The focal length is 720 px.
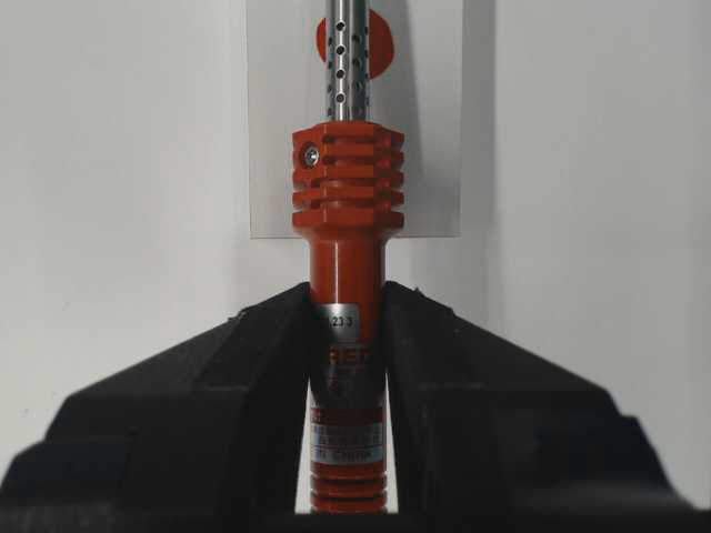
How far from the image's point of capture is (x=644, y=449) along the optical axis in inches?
2.86

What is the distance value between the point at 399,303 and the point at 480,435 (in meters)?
0.063

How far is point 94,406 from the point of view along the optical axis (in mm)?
79

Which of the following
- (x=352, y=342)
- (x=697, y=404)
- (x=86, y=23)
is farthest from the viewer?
(x=697, y=404)

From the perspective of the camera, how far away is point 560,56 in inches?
8.08

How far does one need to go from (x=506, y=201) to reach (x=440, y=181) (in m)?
0.027

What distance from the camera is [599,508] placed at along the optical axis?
0.066 m

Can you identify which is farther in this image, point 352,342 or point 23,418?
point 23,418

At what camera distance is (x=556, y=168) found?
0.683 ft

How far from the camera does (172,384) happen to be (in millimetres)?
88

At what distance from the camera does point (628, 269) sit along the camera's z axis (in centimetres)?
21.4

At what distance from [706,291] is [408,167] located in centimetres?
10.2

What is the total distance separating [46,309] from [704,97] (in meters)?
0.197

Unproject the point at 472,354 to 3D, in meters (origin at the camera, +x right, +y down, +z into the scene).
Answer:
(0.017, 0.011, 0.099)

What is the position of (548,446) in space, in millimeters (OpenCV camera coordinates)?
(20, 17, 73)

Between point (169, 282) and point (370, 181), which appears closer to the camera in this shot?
point (370, 181)

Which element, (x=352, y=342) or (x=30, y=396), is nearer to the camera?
(x=352, y=342)

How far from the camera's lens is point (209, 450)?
0.072 metres

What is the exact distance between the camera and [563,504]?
67 millimetres

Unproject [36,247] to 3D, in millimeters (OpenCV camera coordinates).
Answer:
(-85, -8, 195)

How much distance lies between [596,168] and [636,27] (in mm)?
42

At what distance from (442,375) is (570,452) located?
0.073 feet

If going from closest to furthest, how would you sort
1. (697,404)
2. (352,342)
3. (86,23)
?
(352,342) → (86,23) → (697,404)
